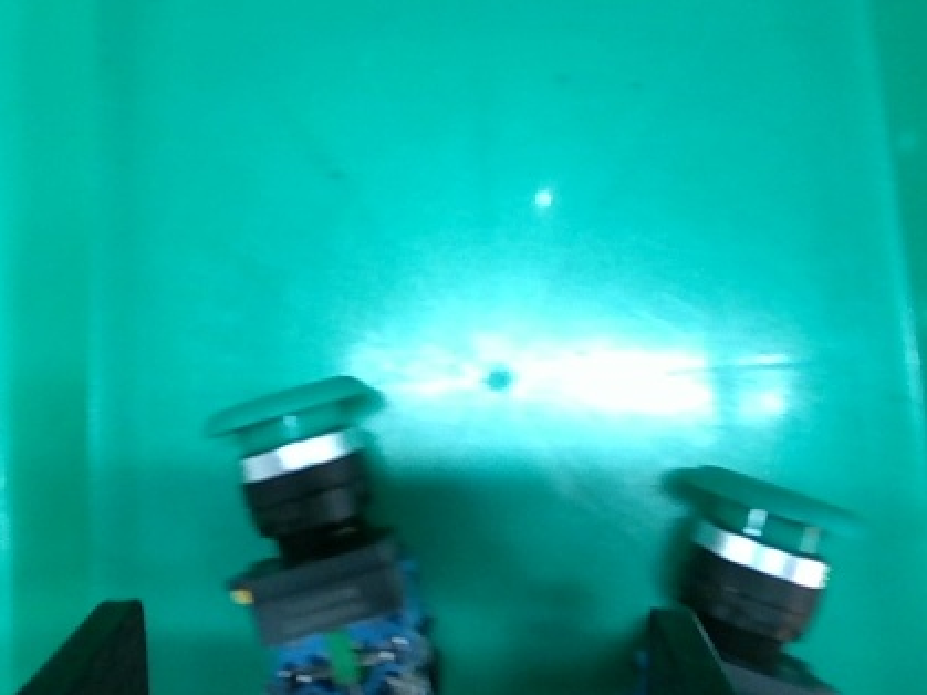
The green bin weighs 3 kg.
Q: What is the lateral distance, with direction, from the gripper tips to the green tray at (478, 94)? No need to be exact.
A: 16 millimetres right
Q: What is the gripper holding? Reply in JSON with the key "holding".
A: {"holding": null}
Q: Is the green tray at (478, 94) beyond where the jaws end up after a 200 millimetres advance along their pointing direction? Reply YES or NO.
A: NO
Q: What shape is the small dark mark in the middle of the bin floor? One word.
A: Round
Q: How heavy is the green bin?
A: The green bin weighs 3 kg.
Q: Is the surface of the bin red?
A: No, it's green.
